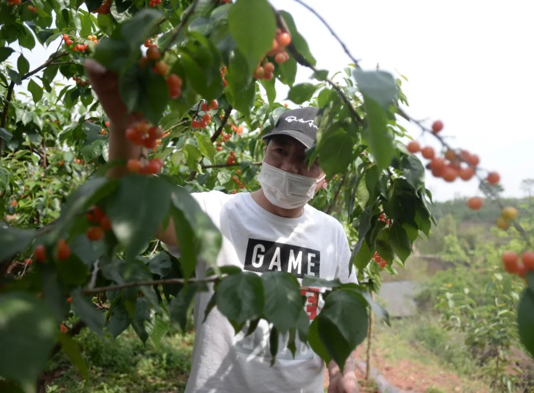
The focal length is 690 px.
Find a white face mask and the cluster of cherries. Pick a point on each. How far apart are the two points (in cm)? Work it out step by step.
White face mask: at (286, 187), depth ≈ 173.1 cm
Cluster of cherries: at (161, 68), depth ≈ 91.5 cm
Gap across the image ≈ 23.9 cm
Depth gap = 173.1 − 91.5 = 81.6 cm
Straight-line distance = √(gap across the image² + depth gap²) = √(23.9² + 81.6²) = 85.0 cm
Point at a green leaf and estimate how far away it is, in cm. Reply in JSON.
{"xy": [198, 229], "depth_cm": 80.5}
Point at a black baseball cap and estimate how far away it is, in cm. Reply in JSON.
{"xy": [297, 125], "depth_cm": 171.9}
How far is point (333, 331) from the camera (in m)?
0.96
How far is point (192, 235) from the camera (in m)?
0.82
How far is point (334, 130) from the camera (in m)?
1.19
